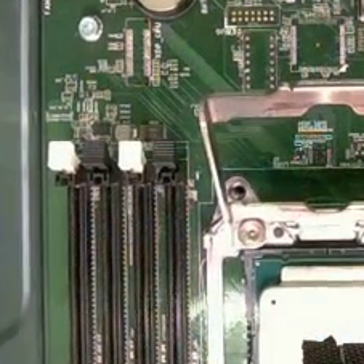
Determine whether the spot at pixel (361, 355) is positioned farther from the camera than the spot at pixel (255, 212). Return a boolean.
Answer: False
distance from camera to the cpu cover located at (332, 101) in inches?
Answer: 7.4
For the log: distance between the cpu cover located at (332, 101) and the spot at pixel (361, 355) in inches?
Answer: 3.0
Compute the depth of the spot at pixel (174, 29) in camera coordinates. I need it in inches.
Answer: 8.0
